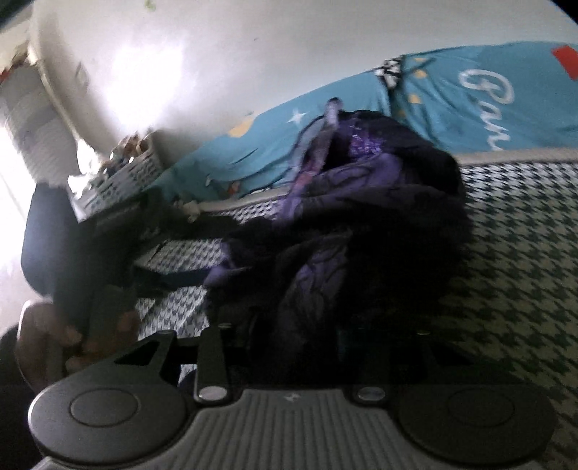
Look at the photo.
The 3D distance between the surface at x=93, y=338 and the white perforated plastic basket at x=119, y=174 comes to 82.6 cm.
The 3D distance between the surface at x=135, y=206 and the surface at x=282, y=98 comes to 54.6 cm.
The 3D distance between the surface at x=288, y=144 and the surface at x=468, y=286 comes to 43.9 cm.
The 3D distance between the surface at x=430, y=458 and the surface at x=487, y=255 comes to 24.5 cm.
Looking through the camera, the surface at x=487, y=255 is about 21.2 cm away.
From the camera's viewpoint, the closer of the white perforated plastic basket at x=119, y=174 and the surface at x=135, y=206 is the surface at x=135, y=206.
